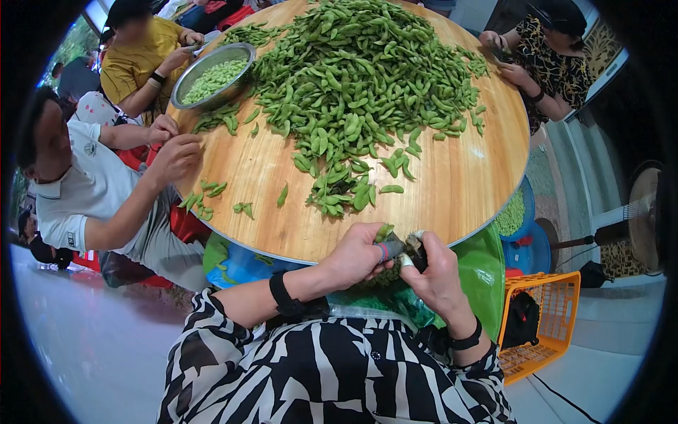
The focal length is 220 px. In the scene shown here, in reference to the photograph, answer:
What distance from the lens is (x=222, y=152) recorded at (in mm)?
399

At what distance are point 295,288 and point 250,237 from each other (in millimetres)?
157

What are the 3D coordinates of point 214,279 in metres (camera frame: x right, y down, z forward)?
(-0.303, 0.138, 0.440)

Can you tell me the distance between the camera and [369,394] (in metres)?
0.15

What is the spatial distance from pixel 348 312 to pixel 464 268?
30.2 centimetres

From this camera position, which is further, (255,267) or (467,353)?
(255,267)

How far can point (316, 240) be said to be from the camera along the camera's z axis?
1.189 ft

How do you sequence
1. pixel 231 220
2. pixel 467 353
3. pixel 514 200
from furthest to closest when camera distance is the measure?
1. pixel 514 200
2. pixel 231 220
3. pixel 467 353

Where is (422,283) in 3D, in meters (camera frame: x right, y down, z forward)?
(0.106, 0.081, 0.260)

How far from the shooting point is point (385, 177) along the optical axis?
15.03 inches

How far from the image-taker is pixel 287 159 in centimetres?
39.0

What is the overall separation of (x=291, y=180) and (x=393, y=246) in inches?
8.53

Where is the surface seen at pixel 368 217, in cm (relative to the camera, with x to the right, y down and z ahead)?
(4.6, -0.7, 36.8)

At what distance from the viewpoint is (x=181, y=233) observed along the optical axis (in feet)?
2.33

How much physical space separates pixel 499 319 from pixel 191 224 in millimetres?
1082

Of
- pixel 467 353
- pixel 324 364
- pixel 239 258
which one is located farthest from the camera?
pixel 239 258

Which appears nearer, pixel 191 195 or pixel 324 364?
pixel 324 364

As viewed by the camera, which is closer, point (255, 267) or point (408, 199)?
point (408, 199)

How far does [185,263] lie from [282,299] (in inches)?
20.65

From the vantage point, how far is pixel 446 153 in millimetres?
391

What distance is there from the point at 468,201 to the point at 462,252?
0.508 ft

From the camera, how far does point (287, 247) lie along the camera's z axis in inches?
14.19

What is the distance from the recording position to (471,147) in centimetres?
39.2
